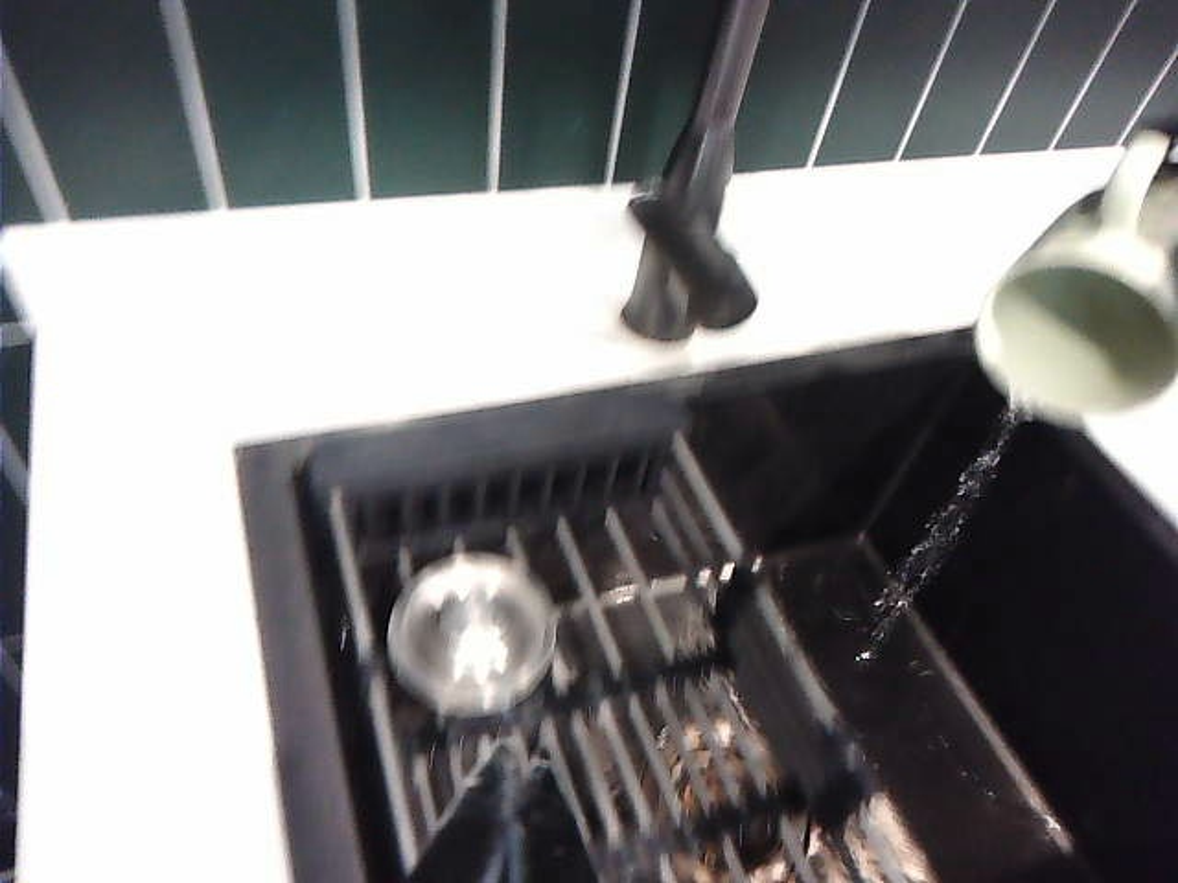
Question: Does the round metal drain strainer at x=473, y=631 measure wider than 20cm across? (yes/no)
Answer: no

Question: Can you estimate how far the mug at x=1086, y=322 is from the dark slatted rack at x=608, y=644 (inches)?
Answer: It comes to 11.3in.

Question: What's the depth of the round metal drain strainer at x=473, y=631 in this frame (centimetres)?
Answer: Depth: 43.6cm.

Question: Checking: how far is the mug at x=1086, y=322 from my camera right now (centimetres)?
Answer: 40.0cm.

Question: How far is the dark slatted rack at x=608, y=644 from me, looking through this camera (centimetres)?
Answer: The depth is 45.6cm.

